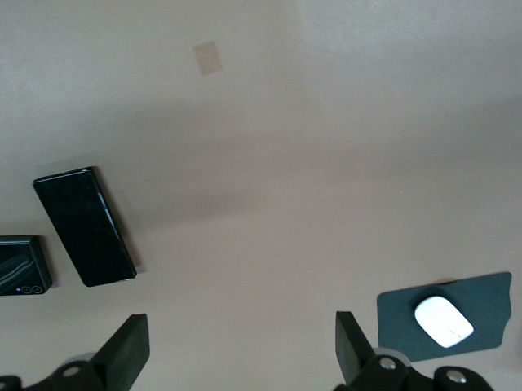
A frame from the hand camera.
- If a marble started at the long black phone @ (84,226) and rolled straight toward the left edge of the photo, would it cross the photo's centre line?
- No
- Which side of the long black phone @ (84,226) is its far side from the gripper, left or right, as the camera sees it?
- Left
- Would a small rightward shift of the gripper, as seen by the wrist camera, take it toward or away from the small black phone @ (23,265)?
- Away from
